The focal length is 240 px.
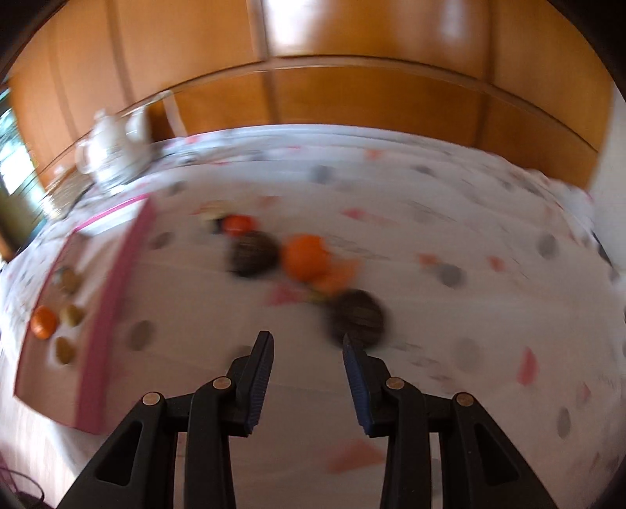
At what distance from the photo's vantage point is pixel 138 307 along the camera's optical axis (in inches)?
7.25

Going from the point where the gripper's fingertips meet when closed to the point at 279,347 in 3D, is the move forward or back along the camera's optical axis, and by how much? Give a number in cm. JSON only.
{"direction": "forward", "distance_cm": 3.2}

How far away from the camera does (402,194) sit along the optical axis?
27.1 centimetres

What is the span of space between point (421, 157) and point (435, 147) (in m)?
0.106

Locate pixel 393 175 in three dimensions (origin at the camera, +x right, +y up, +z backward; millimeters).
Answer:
(112, 126, -279)

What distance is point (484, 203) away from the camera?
239mm

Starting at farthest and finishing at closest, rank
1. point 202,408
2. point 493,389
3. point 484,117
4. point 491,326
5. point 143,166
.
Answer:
1. point 143,166
2. point 484,117
3. point 491,326
4. point 493,389
5. point 202,408

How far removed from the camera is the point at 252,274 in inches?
7.79

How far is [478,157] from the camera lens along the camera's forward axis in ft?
1.031

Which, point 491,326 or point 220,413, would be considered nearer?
point 220,413

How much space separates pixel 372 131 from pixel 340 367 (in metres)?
0.377

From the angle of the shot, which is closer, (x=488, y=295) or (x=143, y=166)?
(x=488, y=295)

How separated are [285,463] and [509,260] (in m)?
0.280

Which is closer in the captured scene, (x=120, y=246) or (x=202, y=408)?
(x=202, y=408)

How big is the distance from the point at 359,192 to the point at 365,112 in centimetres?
19.5

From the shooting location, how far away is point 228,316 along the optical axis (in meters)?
0.178

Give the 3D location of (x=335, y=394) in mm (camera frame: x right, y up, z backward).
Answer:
(18, -77, -138)

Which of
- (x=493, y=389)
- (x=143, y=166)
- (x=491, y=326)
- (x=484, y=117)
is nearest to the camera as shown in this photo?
(x=493, y=389)

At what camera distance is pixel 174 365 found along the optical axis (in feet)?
0.497

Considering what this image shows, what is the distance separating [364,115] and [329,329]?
1.228 feet

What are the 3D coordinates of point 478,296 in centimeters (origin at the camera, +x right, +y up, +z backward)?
(15.1, -2.0, -17.3)

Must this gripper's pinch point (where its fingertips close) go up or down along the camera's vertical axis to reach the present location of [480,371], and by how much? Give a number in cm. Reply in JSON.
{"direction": "down", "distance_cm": 3.6}

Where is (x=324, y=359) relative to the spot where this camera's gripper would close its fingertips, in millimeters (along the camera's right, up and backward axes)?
(10, -21, -25)

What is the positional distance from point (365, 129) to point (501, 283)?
325 millimetres

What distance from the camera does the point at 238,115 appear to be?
385mm

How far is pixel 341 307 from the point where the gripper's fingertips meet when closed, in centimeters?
3.7

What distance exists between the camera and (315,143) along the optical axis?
34.2 centimetres
